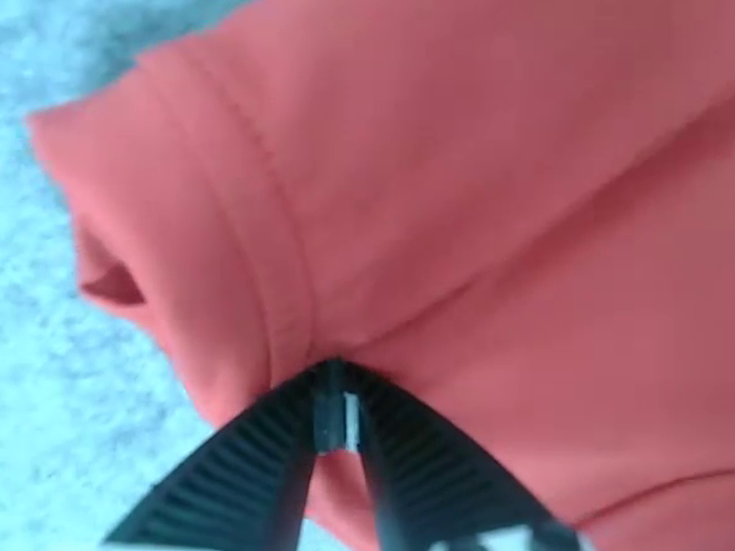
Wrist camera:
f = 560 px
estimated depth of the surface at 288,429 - 104 millimeters
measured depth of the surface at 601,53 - 95 millimeters
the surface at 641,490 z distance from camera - 133 millimeters
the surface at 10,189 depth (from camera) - 104 millimeters
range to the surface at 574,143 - 101 millimeters
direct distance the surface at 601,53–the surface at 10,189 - 107 millimeters
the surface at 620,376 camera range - 121 millimeters
